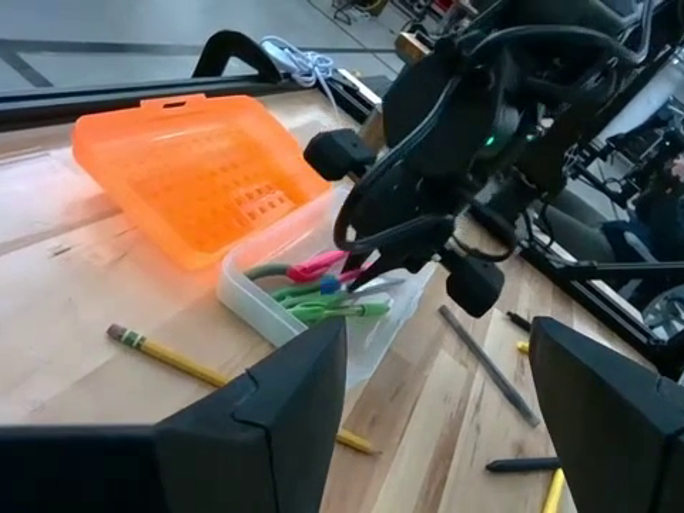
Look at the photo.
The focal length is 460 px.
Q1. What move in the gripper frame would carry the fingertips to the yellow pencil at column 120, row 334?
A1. Left 17.7cm / down 7.7cm / forward 14.1cm.

